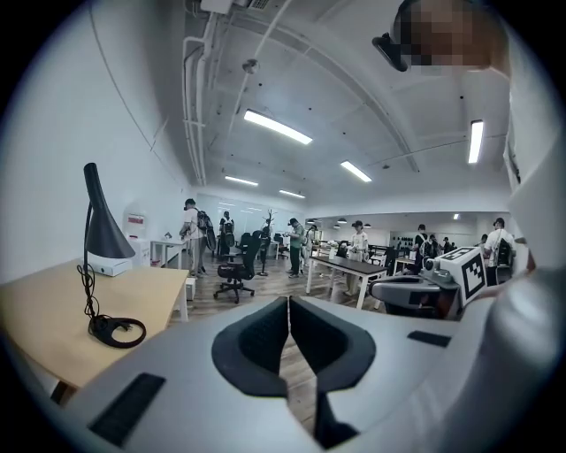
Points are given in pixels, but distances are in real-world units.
Can you estimate how far the point at (357, 231) is from the point at (262, 173)?
Answer:
around 4.41 metres
I'd like the distance from the camera to the point at (314, 185).
Answer:
around 5.85 metres
Give me the range from the camera to the point at (321, 108).
Answer:
around 2.13 metres
Depth estimate for the point at (357, 231), please.
Answer:
around 2.72 metres
Of the two, the point at (262, 173) and the point at (174, 163), which is closest to the camera?
Answer:
the point at (174, 163)
Depth to the point at (337, 201), please.
Answer:
around 5.21 metres
